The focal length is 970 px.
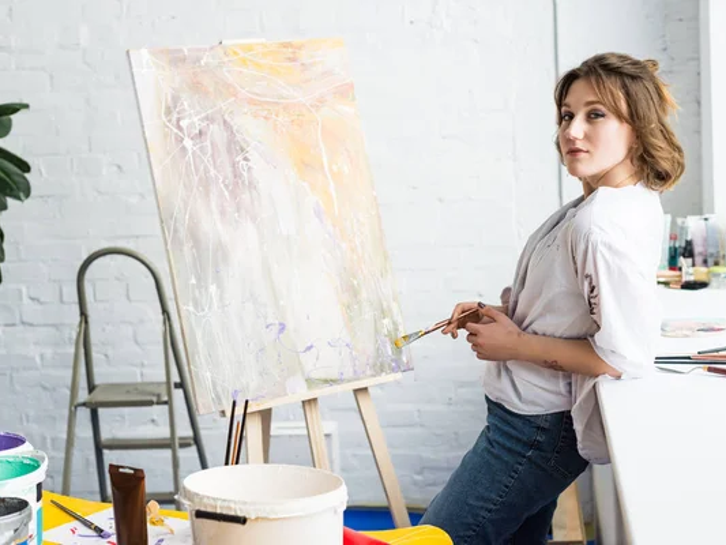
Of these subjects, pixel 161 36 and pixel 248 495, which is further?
pixel 161 36

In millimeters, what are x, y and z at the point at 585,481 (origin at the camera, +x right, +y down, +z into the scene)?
(767, 723, 3354)

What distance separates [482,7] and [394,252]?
89 cm

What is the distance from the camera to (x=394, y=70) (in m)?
3.35

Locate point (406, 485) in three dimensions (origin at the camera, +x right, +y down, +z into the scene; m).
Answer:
(0.16, 0.76, 3.48)

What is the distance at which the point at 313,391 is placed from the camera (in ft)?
7.27

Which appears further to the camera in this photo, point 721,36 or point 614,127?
point 721,36

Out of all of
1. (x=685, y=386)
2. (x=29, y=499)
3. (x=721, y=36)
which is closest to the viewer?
(x=29, y=499)

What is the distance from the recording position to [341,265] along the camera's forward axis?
2.31m

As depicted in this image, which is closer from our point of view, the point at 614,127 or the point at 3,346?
the point at 614,127

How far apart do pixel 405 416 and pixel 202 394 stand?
1445 millimetres

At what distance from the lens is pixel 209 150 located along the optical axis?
2.28 m

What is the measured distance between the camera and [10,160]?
317 cm

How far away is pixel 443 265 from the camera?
134 inches

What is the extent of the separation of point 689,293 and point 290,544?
7.28ft

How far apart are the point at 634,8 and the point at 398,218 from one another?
41.4 inches

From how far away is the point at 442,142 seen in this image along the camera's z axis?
132 inches

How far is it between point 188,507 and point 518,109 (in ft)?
8.37

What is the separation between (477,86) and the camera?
3329 mm

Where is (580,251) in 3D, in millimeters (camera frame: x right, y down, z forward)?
(372, -36, 1655)

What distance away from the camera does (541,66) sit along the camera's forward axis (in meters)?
3.30

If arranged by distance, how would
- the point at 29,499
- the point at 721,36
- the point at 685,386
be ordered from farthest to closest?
the point at 721,36
the point at 685,386
the point at 29,499

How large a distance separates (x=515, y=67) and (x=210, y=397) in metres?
1.75
